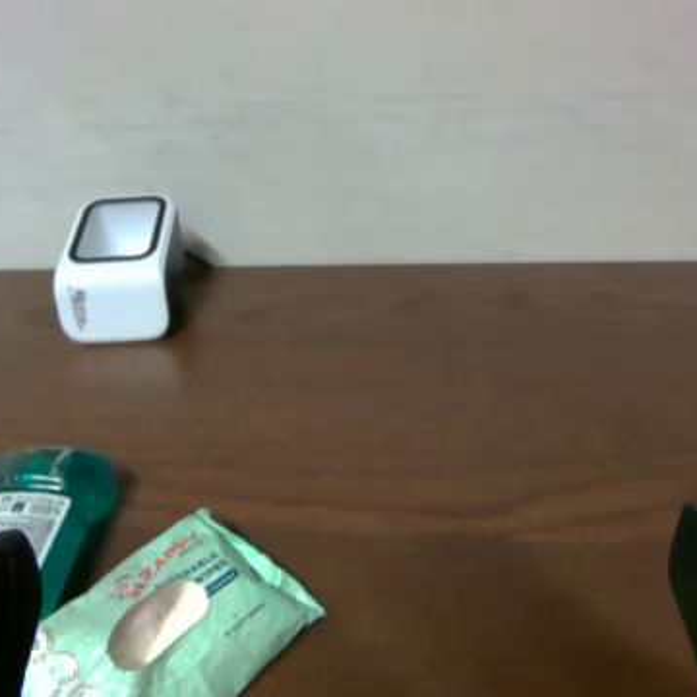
Which way would a fan aimed from the bottle @ [43, 490] at the packet @ [198, 608] push the air, left or right as seen by the camera? right
If this photo were rotated 180 degrees, which would then sit nearer the top edge, the packet @ [198, 608] or the bottle @ [43, 490]? the packet
Suppose the picture is spun 180°: on which side of the packet @ [198, 608] does the bottle @ [43, 490] land, right or left? right
